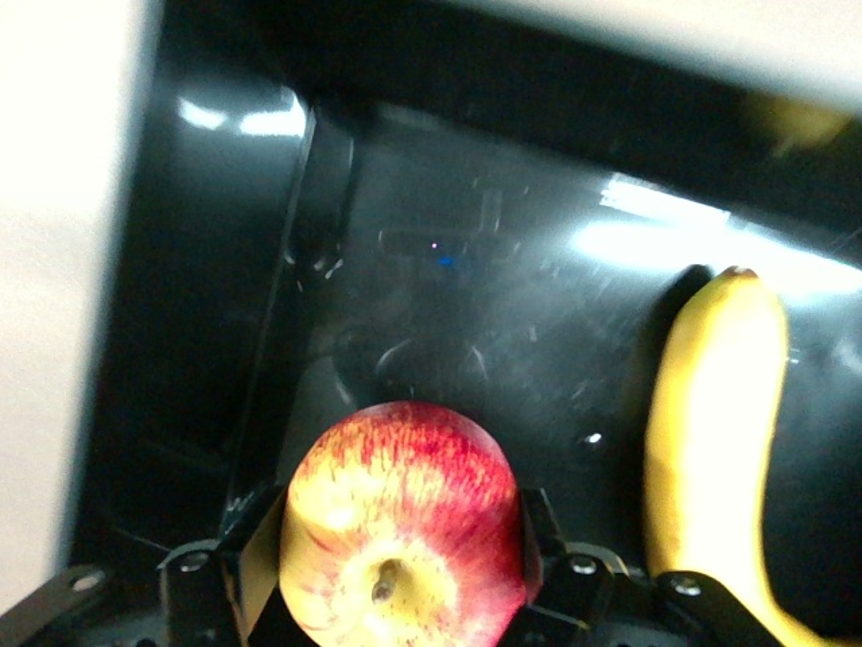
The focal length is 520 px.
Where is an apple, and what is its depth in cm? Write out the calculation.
Position in the image: (402, 542)
Opposite edges: (284, 524), (520, 524)
Size in the image = 520 − 284 = 236 px
Physical size ≈ 6.3 cm
Distance = focal length × physical size / size in the image = 520 × 6.3 / 236 = 13.9 cm
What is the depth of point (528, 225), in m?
0.211
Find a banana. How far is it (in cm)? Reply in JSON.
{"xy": [710, 427], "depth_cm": 18.3}
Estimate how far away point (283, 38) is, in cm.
15.8
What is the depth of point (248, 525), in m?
0.131
